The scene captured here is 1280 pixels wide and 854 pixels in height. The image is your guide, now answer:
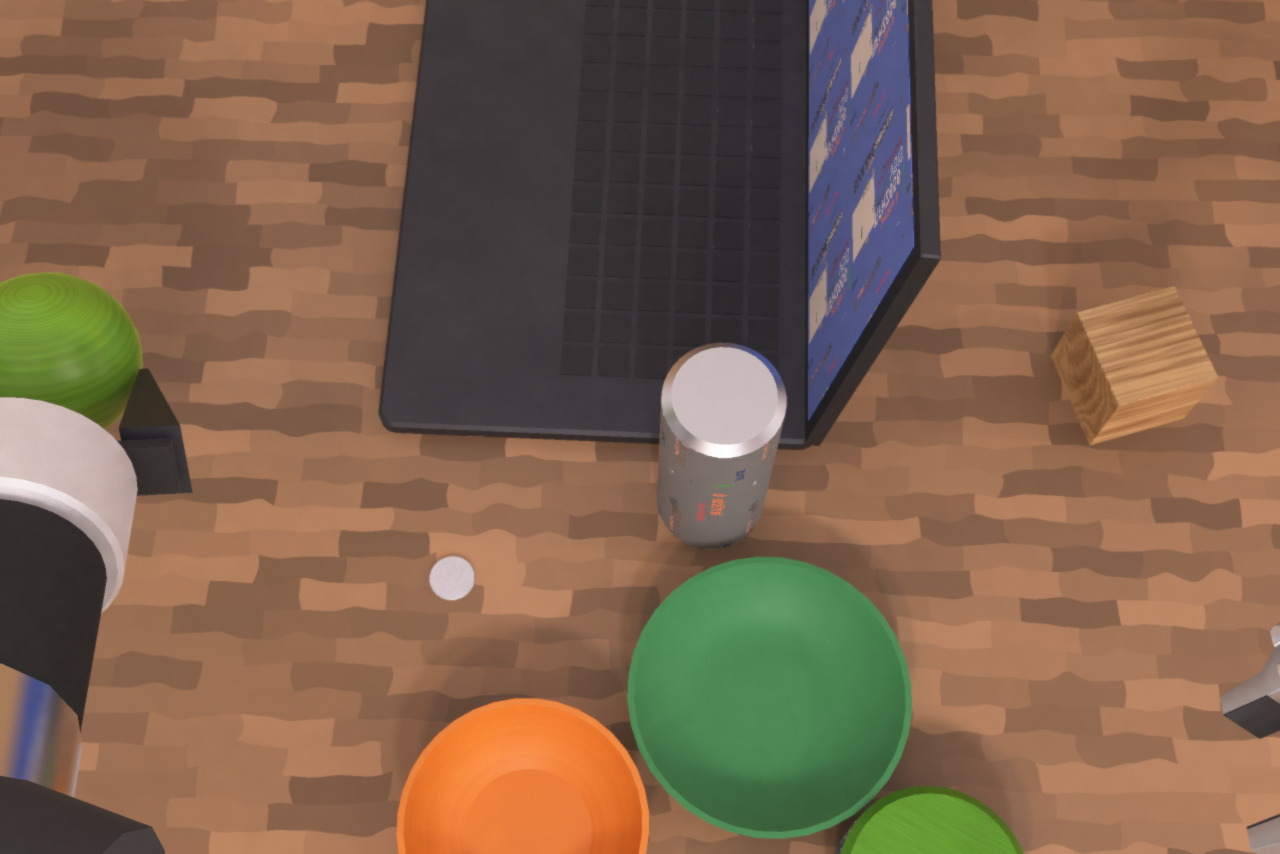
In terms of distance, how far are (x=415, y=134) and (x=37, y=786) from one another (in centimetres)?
47.4

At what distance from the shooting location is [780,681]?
74.1 centimetres

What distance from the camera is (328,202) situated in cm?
84.3

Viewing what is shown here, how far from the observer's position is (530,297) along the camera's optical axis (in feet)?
2.65

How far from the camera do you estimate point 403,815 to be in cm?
68.5

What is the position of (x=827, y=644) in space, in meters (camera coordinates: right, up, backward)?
(0.090, -0.104, -0.745)

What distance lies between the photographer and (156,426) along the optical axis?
23.24 inches

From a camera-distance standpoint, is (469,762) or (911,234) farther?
(469,762)

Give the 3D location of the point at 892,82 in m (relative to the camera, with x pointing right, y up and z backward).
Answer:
(0.108, 0.147, -0.663)

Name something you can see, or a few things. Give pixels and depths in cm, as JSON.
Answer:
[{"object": "block", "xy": [1133, 365], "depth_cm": 75.2}, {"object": "laptop", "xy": [656, 207], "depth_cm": 82.8}]

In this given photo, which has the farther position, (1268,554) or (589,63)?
(589,63)

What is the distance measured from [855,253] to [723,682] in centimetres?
21.2

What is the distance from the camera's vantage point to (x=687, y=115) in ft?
2.79

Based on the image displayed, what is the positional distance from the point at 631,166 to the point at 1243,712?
17.07 inches

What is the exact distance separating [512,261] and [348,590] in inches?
7.53

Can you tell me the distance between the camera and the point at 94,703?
0.74 meters

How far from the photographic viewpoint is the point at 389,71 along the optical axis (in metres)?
0.88
